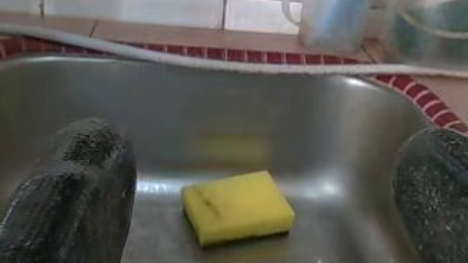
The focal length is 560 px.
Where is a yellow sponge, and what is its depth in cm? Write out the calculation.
Location: (237, 208)
Opposite edges: (185, 218), (286, 200)
Size in pixels = sqrt((286 - 185)^2 + (218 - 200)^2) = 103 px
Actual size ≈ 10.0 cm
Depth = focal length * actual size / size in pixels = 560 * 10.0 / 103 = 54.4 cm
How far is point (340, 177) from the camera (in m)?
0.572
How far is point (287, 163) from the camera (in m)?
0.582
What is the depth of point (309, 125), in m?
0.563
